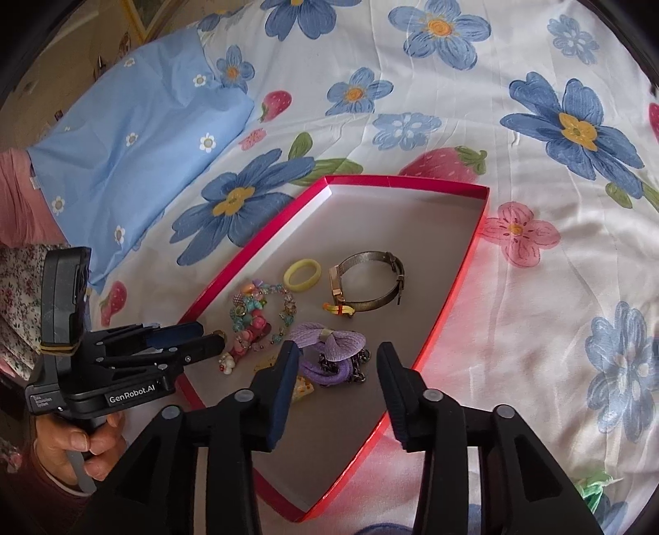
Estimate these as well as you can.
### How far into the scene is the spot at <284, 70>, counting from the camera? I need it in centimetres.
44.9 cm

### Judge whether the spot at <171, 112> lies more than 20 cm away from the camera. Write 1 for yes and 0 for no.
1

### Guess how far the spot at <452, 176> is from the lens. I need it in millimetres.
255 mm

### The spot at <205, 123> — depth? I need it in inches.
19.8 in

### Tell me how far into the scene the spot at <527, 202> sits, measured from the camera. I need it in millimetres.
194 mm

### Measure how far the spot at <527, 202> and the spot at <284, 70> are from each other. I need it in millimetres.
598 mm

